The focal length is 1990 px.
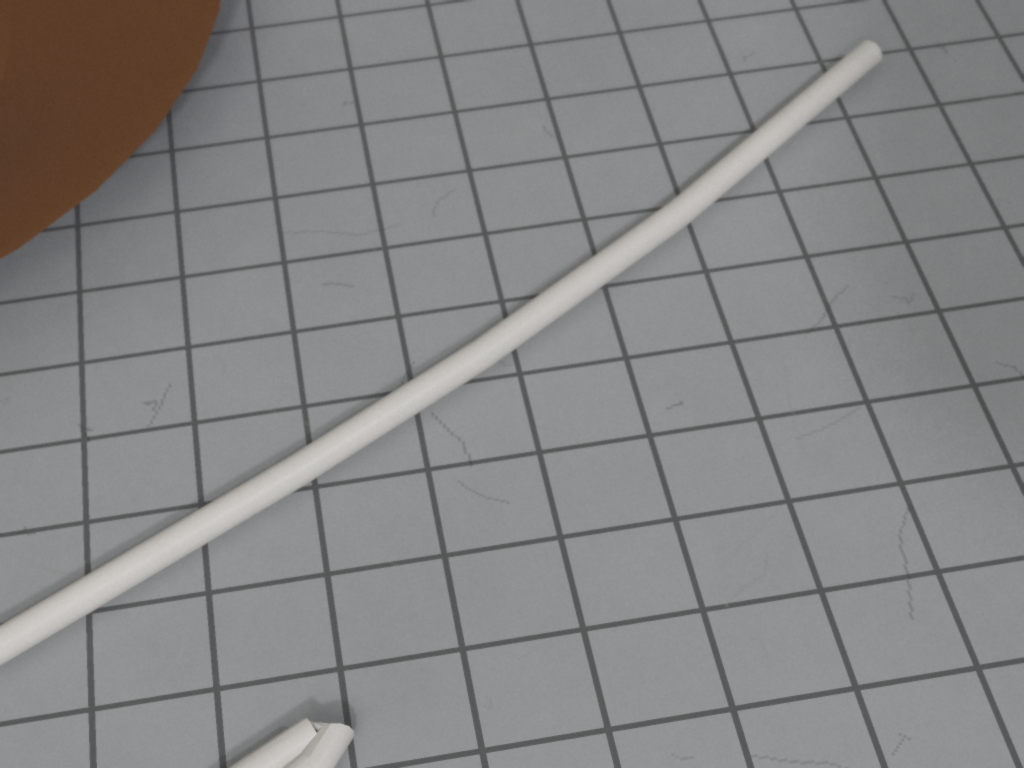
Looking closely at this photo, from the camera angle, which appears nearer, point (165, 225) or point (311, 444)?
point (311, 444)

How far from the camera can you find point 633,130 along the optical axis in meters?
0.38

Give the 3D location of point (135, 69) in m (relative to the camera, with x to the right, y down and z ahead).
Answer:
(-0.071, -0.059, 0.376)

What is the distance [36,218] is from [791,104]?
0.14 metres

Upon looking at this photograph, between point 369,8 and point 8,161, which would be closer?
point 8,161

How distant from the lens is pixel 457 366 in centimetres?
33.2

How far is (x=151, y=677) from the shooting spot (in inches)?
11.66

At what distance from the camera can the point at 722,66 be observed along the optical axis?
396 mm

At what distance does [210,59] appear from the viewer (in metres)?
0.40

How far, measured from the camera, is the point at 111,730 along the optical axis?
290mm

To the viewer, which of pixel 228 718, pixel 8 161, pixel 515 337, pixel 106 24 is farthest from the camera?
pixel 106 24

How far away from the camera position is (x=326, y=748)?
28.0 cm

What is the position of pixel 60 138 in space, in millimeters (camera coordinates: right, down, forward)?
(-83, -45, 366)

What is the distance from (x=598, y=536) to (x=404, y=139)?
0.349 feet

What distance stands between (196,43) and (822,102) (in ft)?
0.39

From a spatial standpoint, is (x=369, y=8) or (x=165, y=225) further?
(x=369, y=8)

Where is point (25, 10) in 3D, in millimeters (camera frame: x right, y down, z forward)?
(-100, -77, 409)

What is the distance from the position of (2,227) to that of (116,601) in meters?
0.08

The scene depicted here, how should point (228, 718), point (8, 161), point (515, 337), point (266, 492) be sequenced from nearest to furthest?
point (228, 718) < point (266, 492) < point (515, 337) < point (8, 161)

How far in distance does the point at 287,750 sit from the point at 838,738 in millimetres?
78

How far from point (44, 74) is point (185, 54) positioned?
1.34 inches

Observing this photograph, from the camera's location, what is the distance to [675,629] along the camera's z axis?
0.979ft

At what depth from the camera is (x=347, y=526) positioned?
1.034 feet
